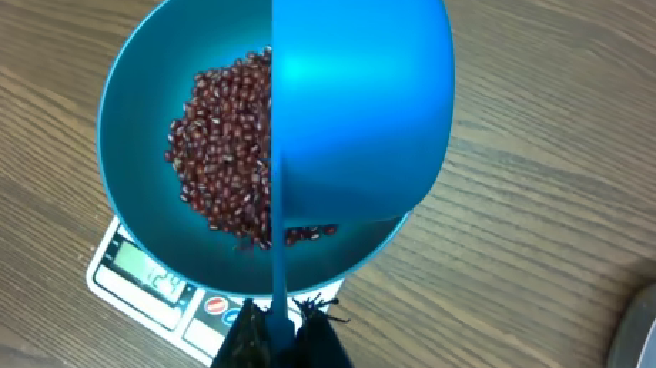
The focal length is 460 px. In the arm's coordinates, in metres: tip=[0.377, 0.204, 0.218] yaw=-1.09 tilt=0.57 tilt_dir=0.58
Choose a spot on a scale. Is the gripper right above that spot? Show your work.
Scale: at (190, 314)
Where the gripper would land: (313, 270)
Offset right in the image ≈ -0.082 m
Offset up in the image ≈ -0.037 m
Image right, in the arm's axes = (cos(yaw), sin(yaw)) = (cos(-1.09), sin(-1.09)) = (0.462, -0.887)
Image up, in the arm's axes = (-sin(yaw), cos(yaw)) = (0.887, 0.462)
Move = offset right · image right + offset up · image up = -0.082 · (0.462, -0.887) + (-0.037) · (0.887, 0.462) = (-0.071, 0.056) m
New position = tip + move = (0.377, 0.204) + (-0.071, 0.056) = (0.306, 0.260) m
Length of the move = √((-0.071)² + 0.056²) = 0.090 m
Lined up (within 0.02 m)? 0.090 ≥ 0.02, so no
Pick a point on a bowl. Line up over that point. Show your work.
Bowl: at (208, 23)
Where the gripper would land: (313, 270)
Offset right in the image ≈ -0.062 m
Offset up in the image ≈ 0.138 m
Image right, in the arm's axes = (cos(yaw), sin(yaw)) = (cos(-1.09), sin(-1.09)) = (0.462, -0.887)
Image up, in the arm's axes = (-sin(yaw), cos(yaw)) = (0.887, 0.462)
Move = offset right · image right + offset up · image up = -0.062 · (0.462, -0.887) + 0.138 · (0.887, 0.462) = (0.094, 0.119) m
New position = tip + move = (0.377, 0.204) + (0.094, 0.119) = (0.471, 0.323) m
Length of the move = √(0.094² + 0.119²) = 0.152 m
Lined up already (within 0.02 m)? 0.152 ≥ 0.02, so no
